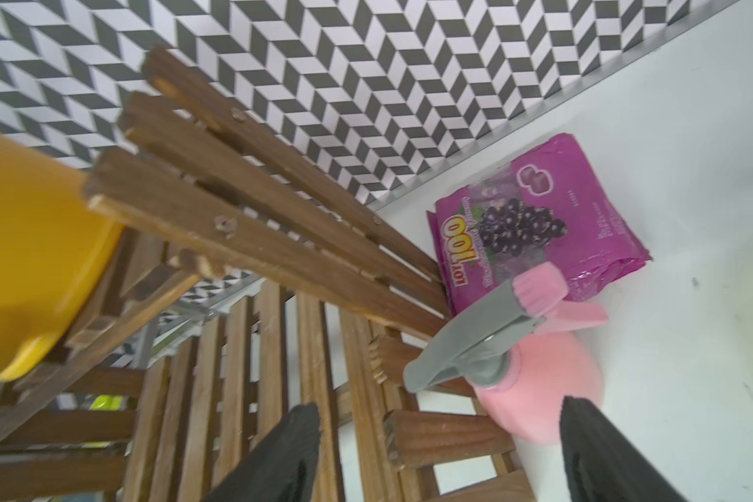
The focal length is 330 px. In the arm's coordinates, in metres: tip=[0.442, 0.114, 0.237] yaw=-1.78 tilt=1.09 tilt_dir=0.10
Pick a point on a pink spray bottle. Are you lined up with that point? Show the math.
Pink spray bottle: at (548, 392)
Where the gripper would land if lowered straight down: (539, 428)
Gap right in the picture ≈ 0.010 m
Gap up in the picture ≈ 0.017 m
Picture right, in the arm's axes = (cos(yaw), sin(yaw)) = (cos(-1.78), sin(-1.78)) = (-0.208, -0.978)
Picture up, in the arm's axes = (-sin(yaw), cos(yaw)) = (0.978, -0.208)
Move = gap right * picture right + gap up * picture up = 0.010 * (-0.208, -0.978) + 0.017 * (0.978, -0.208) = (0.015, -0.013) m
Goal = tip + move = (0.442, 0.114) + (0.015, -0.013) = (0.457, 0.101) m
Distance to move = sqrt(0.015^2 + (-0.013)^2) = 0.01985 m
Lined up (within 0.02 m)? 0.01985 < 0.02, so yes
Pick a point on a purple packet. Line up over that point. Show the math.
Purple packet: at (533, 223)
Where the gripper would land if lowered straight down: (539, 428)
Gap right in the picture ≈ 0.013 m
Gap up in the picture ≈ 0.149 m
Picture right, in the arm's axes = (cos(yaw), sin(yaw)) = (cos(-1.78), sin(-1.78)) = (-0.208, -0.978)
Picture up, in the arm's axes = (-sin(yaw), cos(yaw)) = (0.978, -0.208)
Move = gap right * picture right + gap up * picture up = 0.013 * (-0.208, -0.978) + 0.149 * (0.978, -0.208) = (0.143, -0.044) m
Goal = tip + move = (0.442, 0.114) + (0.143, -0.044) = (0.585, 0.070) m
Distance to move = sqrt(0.143^2 + (-0.044)^2) = 0.150 m
Lined up before moving (within 0.02 m)? 0.150 >= 0.02, so no
